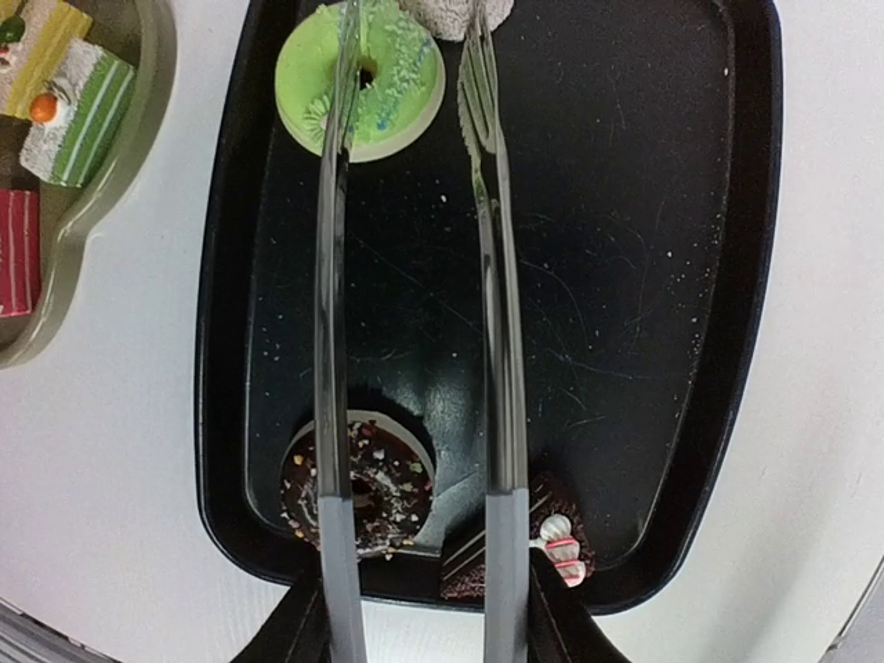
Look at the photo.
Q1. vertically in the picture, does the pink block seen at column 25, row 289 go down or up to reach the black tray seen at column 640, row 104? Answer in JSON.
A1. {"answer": "up"}

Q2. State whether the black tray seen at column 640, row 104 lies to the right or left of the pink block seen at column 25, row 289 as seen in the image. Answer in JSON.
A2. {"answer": "right"}

